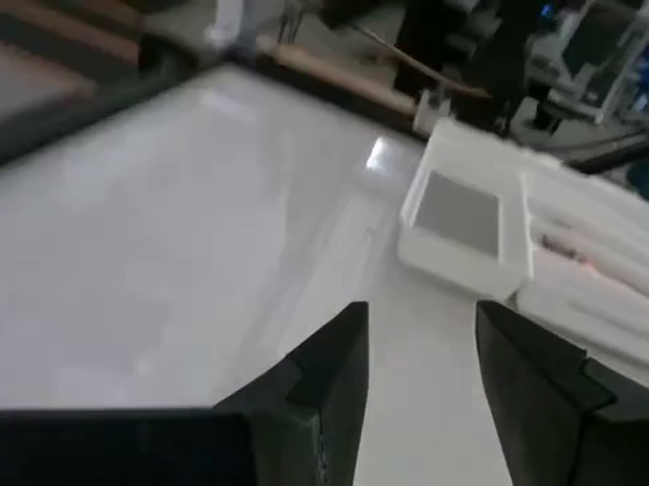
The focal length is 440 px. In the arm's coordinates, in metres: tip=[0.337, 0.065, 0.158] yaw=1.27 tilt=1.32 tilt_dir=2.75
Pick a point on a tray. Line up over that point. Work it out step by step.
Tray: at (460, 218)
Spot straight below the gripper: below the image
Gap right in the image ~ 0.125 m
Gap up in the image ~ 0.350 m
Image right, in the arm's axes = (cos(yaw), sin(yaw)) = (cos(1.27), sin(1.27)) = (0.296, 0.955)
Image up, in the arm's axes = (-sin(yaw), cos(yaw)) = (-0.955, 0.296)
Move = gap right * image right + gap up * image up = 0.125 * (0.296, 0.955) + 0.350 * (-0.955, 0.296) = (-0.297, 0.223) m
New position = tip + move = (0.337, 0.065) + (-0.297, 0.223) = (0.040, 0.288) m
Length of the move = sqrt((-0.297)**2 + 0.223**2) = 0.371 m
Lined up to begin with (within 0.02 m)? 0.371 >= 0.02, so no
